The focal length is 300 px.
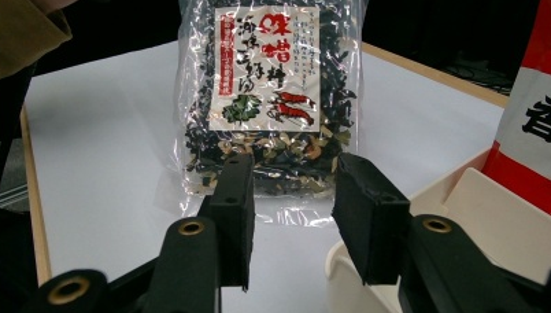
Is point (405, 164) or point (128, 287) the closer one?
point (128, 287)

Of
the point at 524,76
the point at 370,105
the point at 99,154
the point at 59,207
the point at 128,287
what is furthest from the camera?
the point at 370,105

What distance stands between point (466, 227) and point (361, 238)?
20.0 cm

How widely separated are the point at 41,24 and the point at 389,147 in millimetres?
393

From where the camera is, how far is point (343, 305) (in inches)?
6.20

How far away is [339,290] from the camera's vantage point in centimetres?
15.4

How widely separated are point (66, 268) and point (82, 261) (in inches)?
0.49

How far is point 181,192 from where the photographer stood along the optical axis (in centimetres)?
28.9

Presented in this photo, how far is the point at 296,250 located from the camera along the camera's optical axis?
239mm

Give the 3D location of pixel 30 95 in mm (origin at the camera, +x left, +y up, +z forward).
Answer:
(373, 93, 443)

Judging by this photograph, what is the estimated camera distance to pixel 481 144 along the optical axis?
33.1 cm

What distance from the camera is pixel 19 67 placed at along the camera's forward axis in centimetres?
32.3

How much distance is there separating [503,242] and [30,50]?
47.1 cm

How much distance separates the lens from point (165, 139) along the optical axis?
352 millimetres

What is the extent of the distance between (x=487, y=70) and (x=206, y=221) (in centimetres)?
229.1

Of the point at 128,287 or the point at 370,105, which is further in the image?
the point at 370,105

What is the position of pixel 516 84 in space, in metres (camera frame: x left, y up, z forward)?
(-0.174, 0.052, 0.218)

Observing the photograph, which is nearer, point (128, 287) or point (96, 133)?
point (128, 287)

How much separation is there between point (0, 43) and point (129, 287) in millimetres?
371

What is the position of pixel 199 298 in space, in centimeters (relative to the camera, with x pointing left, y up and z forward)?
(1.3, -2.4, 4.9)

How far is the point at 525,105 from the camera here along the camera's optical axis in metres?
0.21

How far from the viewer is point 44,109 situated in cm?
41.2

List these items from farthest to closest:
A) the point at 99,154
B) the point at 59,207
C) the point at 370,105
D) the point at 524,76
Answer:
the point at 370,105 → the point at 99,154 → the point at 59,207 → the point at 524,76
